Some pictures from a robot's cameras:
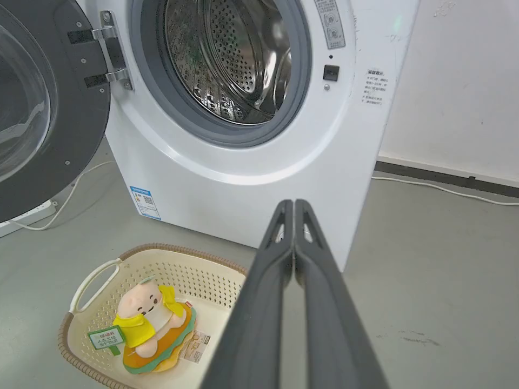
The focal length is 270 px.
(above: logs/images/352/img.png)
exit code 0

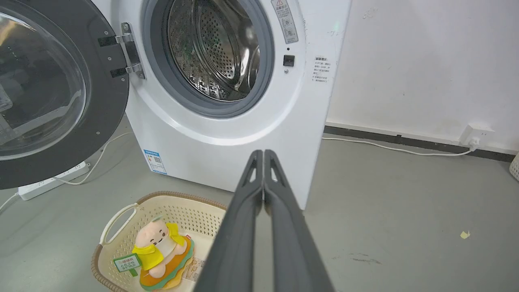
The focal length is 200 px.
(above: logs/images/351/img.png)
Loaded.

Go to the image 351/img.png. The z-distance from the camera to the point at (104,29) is 43.4 centimetres.
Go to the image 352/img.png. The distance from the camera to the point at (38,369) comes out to 53.4 centimetres.
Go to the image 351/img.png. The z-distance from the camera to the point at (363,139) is 99.1 centimetres.
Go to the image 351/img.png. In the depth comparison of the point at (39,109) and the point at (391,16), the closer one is the point at (39,109).
